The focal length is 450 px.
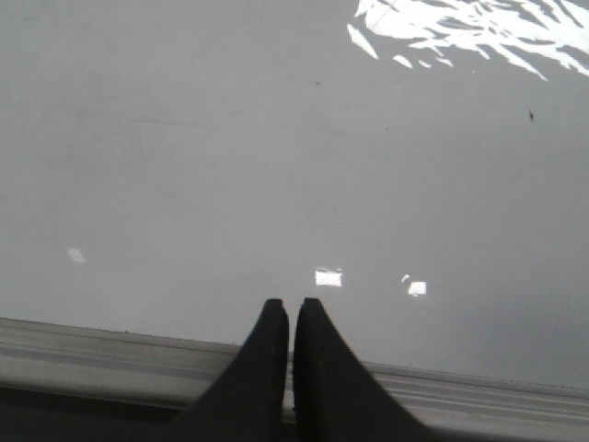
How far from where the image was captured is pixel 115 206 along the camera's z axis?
6.06 inches

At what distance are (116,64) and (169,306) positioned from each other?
3.28 inches

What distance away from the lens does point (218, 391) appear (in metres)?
0.073

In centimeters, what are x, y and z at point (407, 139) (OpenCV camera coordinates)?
(3.9, -2.2, 15.8)

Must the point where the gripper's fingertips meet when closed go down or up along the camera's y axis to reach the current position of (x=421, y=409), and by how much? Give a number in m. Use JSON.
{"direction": "down", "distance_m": 0.033}

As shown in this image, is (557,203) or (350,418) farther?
(557,203)

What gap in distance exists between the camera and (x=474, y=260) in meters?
0.153

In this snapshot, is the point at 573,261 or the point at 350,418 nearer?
the point at 350,418

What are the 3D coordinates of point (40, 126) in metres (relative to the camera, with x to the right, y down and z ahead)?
(-0.085, -0.025, 0.154)

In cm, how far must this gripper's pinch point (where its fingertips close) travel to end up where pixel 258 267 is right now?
4.0

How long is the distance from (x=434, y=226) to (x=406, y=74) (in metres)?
0.054

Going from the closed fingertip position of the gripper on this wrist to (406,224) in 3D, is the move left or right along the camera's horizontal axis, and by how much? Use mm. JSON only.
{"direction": "right", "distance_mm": 38}

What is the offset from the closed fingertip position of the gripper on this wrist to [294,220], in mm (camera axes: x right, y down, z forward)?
(0, -27, 39)

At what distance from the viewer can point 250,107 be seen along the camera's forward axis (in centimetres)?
15.8

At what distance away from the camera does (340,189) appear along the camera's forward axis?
156 mm

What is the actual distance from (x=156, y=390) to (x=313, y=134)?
0.097 meters

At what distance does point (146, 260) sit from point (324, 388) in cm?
9.4

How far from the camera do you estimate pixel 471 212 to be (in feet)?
0.509

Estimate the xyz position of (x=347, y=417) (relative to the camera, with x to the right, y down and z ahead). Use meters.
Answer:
(0.008, 0.031, 0.067)

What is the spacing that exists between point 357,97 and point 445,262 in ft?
0.211

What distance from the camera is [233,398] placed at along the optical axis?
7.1 centimetres

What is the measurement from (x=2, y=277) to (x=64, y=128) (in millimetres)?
53

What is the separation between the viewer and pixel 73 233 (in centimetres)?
15.3

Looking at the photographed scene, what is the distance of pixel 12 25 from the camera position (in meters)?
0.157
